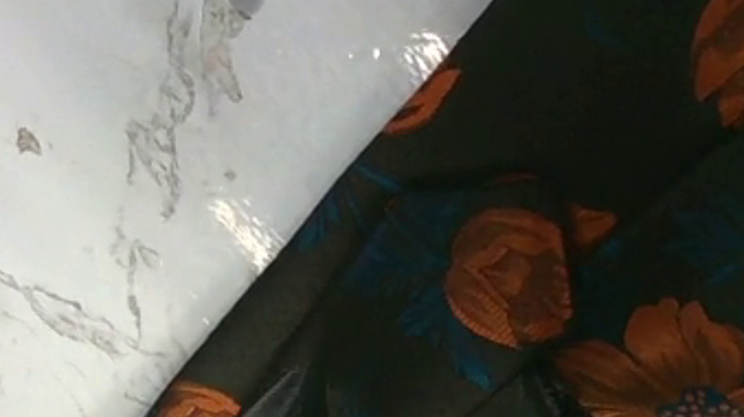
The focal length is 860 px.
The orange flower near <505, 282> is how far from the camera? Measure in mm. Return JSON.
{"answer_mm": 136}

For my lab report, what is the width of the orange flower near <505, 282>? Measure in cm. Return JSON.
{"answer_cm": 1.9}

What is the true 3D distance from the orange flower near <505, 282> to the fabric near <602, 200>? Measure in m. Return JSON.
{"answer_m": 0.020}

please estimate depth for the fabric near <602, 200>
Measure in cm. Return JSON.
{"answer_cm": 12.9}

